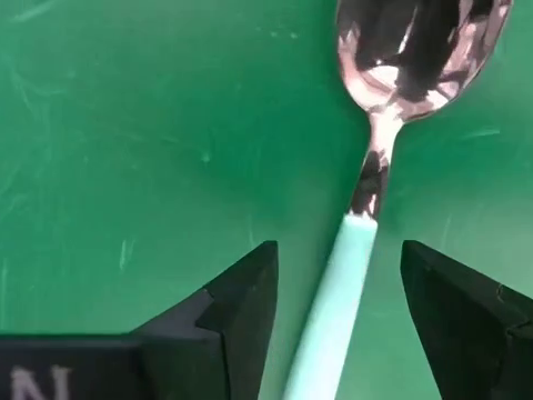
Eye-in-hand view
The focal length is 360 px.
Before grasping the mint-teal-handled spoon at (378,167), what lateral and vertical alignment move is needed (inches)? 0.3 inches right / 1.1 inches up
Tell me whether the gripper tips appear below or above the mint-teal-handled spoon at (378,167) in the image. below
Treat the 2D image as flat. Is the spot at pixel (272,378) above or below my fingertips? below
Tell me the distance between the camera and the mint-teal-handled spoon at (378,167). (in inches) 4.2 inches
